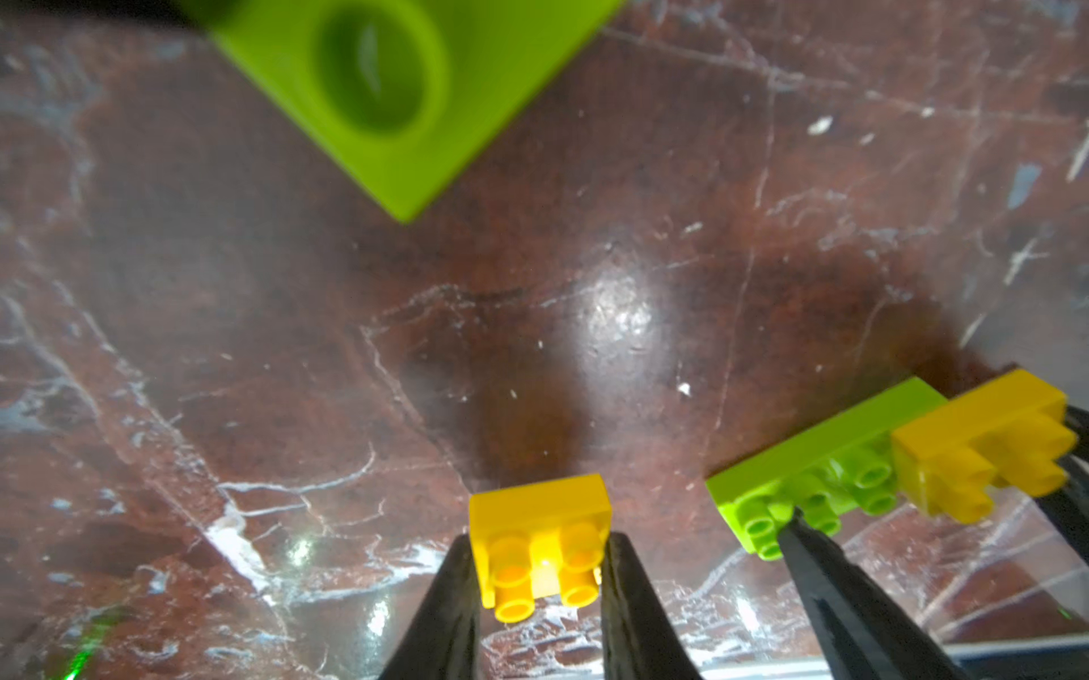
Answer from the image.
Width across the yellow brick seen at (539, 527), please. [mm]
30
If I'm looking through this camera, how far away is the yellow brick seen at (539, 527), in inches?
3.3
